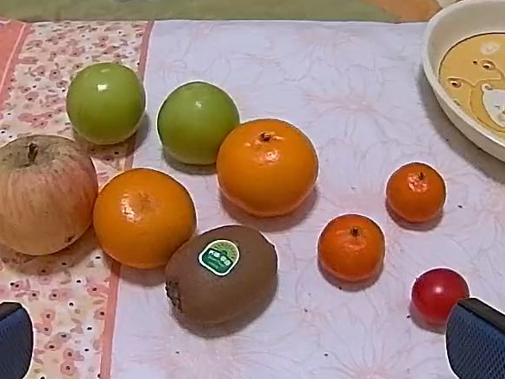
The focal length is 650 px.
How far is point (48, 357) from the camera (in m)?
0.332
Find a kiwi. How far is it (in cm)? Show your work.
Location: (218, 280)
Edge pixels: (167, 294), (276, 256)
Apparent span = sqrt((276 - 167)^2 + (294 - 256)^2) = 115 px
Real span ≈ 6.2 cm
Depth = focal length * real span / apparent span = 650 * 6.2 / 115 = 35.0 cm
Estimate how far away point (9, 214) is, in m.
0.336
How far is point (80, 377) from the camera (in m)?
0.325
